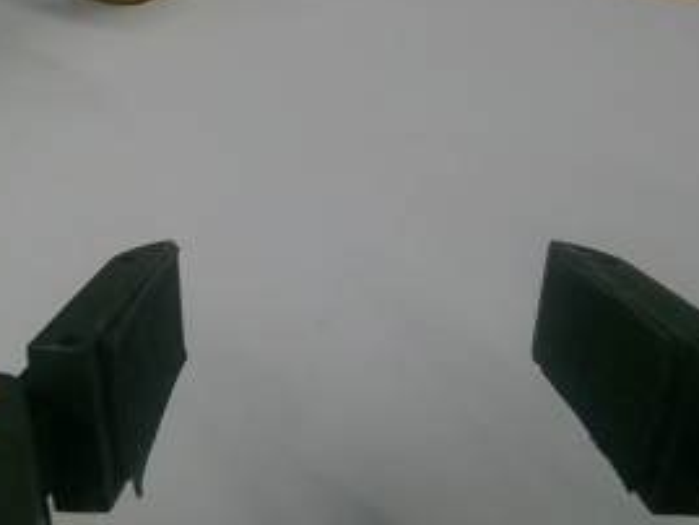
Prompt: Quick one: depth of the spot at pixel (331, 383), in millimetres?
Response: 161mm.

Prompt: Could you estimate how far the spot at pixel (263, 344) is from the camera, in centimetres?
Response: 17.0cm.

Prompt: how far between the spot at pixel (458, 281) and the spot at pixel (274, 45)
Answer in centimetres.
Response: 20.2cm.

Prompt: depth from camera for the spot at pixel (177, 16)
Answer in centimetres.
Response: 35.3cm.

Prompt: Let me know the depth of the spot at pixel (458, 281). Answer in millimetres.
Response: 188mm.

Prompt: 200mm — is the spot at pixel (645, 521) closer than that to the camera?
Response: Yep.

